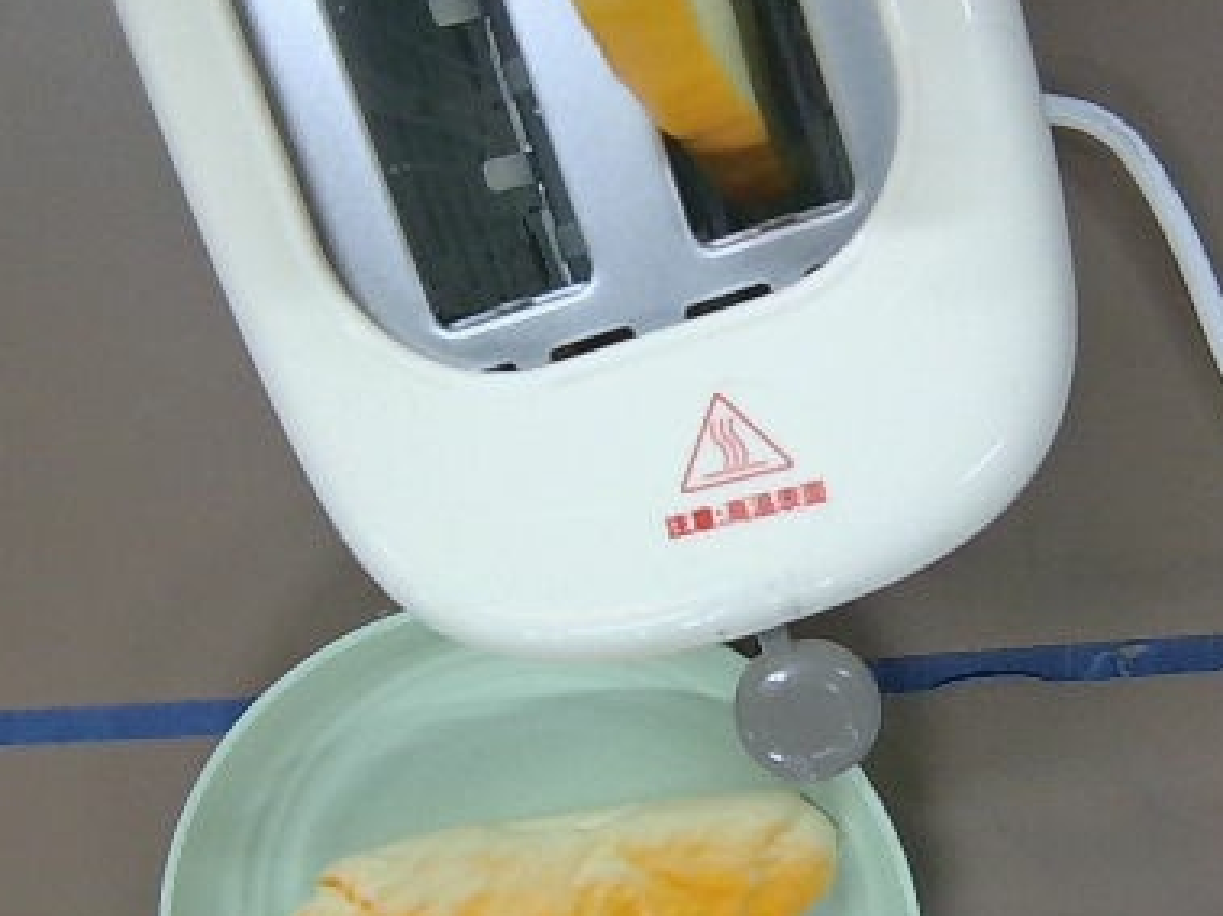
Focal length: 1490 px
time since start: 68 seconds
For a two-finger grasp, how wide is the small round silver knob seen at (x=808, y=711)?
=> 2.5 cm
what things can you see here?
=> toaster, bread, green plate, cord, blue tape
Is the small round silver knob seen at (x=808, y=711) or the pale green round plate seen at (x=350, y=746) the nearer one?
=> the small round silver knob
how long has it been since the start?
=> it's been 68 seconds since the start.
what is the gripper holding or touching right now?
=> nothing visible, no gripper in view
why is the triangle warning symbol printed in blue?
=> it's red, not blue
